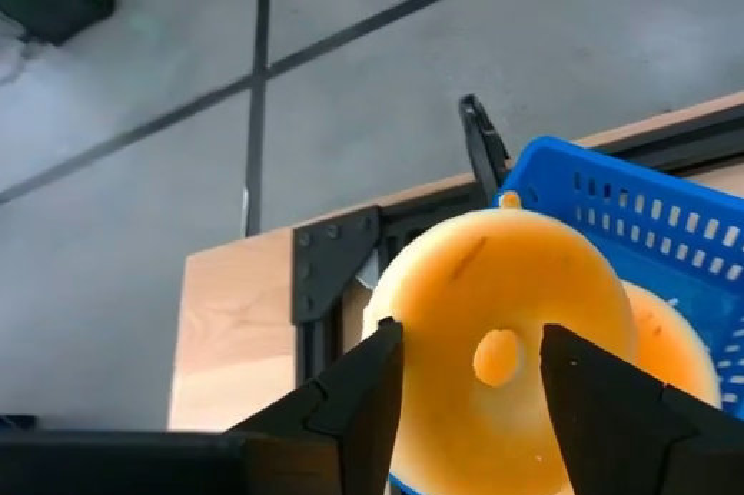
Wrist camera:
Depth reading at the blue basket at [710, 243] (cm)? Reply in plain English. The range from the camera to the blue basket at [710, 243] is 18.3 centimeters.
